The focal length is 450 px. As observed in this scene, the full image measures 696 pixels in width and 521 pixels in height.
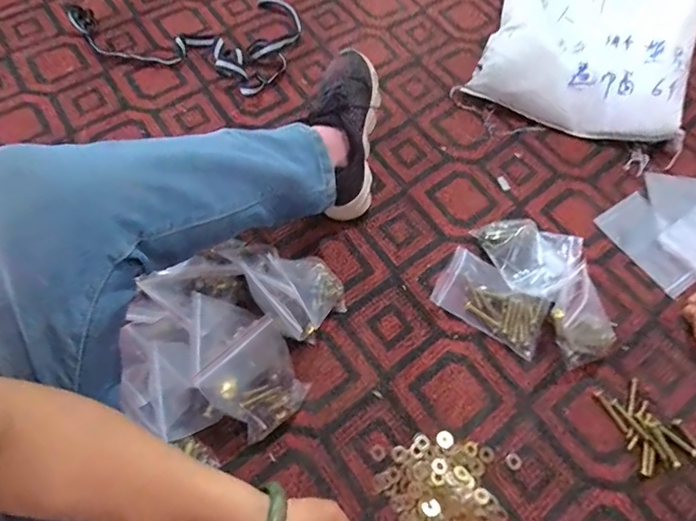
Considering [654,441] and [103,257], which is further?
[654,441]

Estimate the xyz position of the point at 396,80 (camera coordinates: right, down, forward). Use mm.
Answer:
(85, -315, 772)

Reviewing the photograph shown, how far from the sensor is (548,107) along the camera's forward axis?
750 millimetres

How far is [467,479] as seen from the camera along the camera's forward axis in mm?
522

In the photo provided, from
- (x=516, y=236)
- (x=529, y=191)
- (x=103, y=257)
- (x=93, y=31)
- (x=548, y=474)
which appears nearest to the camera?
(x=103, y=257)

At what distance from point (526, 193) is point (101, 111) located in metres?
0.693

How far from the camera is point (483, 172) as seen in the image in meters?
0.718

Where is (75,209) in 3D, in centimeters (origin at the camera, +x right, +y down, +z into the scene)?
(-21.8, -4.1, 34.7)

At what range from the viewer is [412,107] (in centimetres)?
76.1

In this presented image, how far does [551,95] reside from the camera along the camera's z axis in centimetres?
74.1

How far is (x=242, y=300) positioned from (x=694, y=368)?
596 mm

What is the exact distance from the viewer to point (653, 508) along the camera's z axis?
0.532m

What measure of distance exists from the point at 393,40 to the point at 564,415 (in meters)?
0.690

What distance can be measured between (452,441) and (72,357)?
418 millimetres

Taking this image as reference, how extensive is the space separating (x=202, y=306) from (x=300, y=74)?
18.48 inches

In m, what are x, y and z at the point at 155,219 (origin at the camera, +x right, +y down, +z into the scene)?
(-0.171, -0.037, 0.389)

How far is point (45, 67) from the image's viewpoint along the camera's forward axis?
724mm

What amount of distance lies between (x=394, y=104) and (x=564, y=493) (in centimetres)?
60.6

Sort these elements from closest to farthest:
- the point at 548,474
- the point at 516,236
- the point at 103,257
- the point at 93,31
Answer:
the point at 103,257 < the point at 548,474 < the point at 516,236 < the point at 93,31

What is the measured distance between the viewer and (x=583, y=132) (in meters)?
0.756

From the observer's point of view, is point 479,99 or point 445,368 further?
point 479,99

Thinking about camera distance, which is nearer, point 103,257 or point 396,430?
point 103,257

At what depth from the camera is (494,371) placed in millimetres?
584
